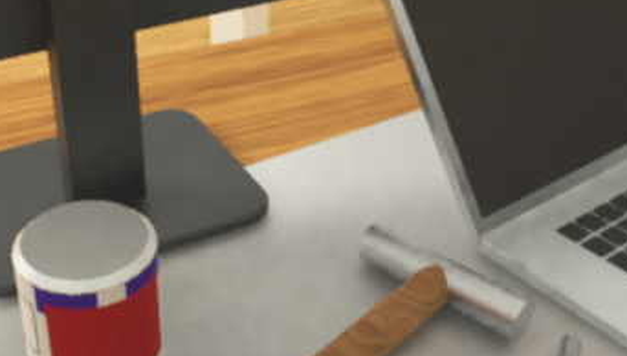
**Question:** Which is farther from the spot the photo was taken from, the spot at pixel (530, 252) or the spot at pixel (98, 248)? Answer in a sentence.
**Answer:** Measured from the camera, the farther of the spot at pixel (530, 252) and the spot at pixel (98, 248) is the spot at pixel (530, 252).

**Question:** Which sits further from the lens, the spot at pixel (528, 6) or the spot at pixel (96, 309)? Answer in a sentence.
**Answer:** From the camera's viewpoint, the farther of the spot at pixel (96, 309) and the spot at pixel (528, 6) is the spot at pixel (528, 6).

**Question:** The can near (92, 318) — depth? No need to be exact. Tell me briefly.
**Answer:** From the lens, the can near (92, 318) is about 0.44m away.

**Question:** How far does the spot at pixel (338, 261) lie from the point of view of this shot? No need to be exact. Answer in a sentence.
**Answer:** From where the picture was taken, the spot at pixel (338, 261) is about 0.63m away.

**Question:** How far back from the lens is the spot at pixel (57, 224)? No need to be exact. Tell me briefly.
**Answer:** The depth of the spot at pixel (57, 224) is 0.47m.

**Question:** How far off is the spot at pixel (57, 224) from the can near (92, 318)? No need to be exact. Answer in a sentence.
**Answer:** The direct distance between the can near (92, 318) and the spot at pixel (57, 224) works out to 0.06m.

**Question:** Estimate how far from the lens the spot at pixel (114, 300) is. No need to be exact. Answer in a sentence.
**Answer:** The distance from the camera to the spot at pixel (114, 300) is 0.44m.

